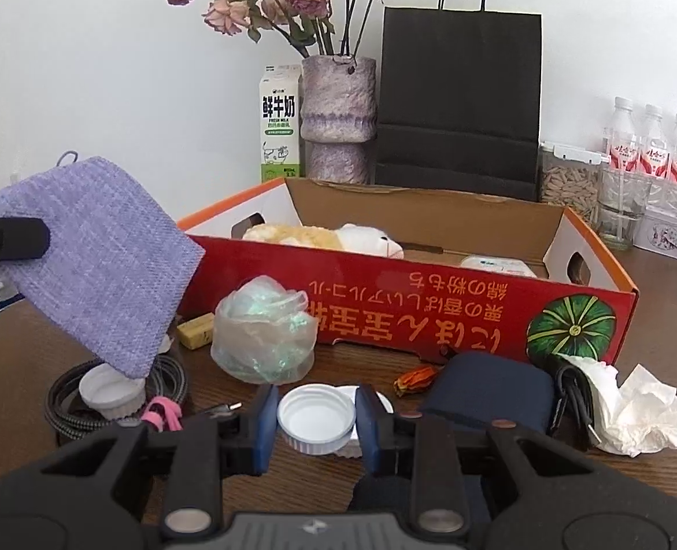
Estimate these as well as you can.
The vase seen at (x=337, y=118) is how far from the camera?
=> 671 mm.
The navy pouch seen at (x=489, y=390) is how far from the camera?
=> 206 mm.
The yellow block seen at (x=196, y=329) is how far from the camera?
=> 290 mm.
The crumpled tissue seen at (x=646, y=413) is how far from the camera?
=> 186 mm.
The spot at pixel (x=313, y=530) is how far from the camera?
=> 52 mm.
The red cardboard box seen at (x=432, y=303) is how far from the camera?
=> 258 mm.
